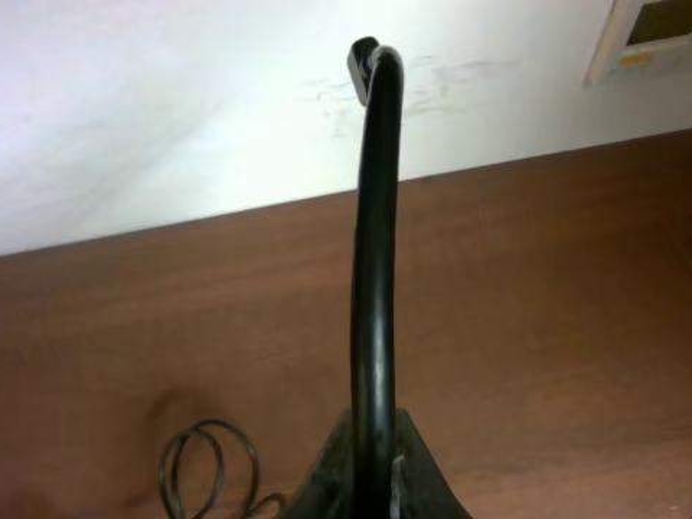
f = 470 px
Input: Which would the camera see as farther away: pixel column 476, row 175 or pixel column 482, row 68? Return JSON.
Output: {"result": "pixel column 476, row 175"}
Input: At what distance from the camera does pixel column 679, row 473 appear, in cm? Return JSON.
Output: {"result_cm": 47.4}
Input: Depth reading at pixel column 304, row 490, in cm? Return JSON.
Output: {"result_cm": 6.2}
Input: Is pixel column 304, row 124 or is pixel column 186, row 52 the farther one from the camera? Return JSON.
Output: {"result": "pixel column 304, row 124"}
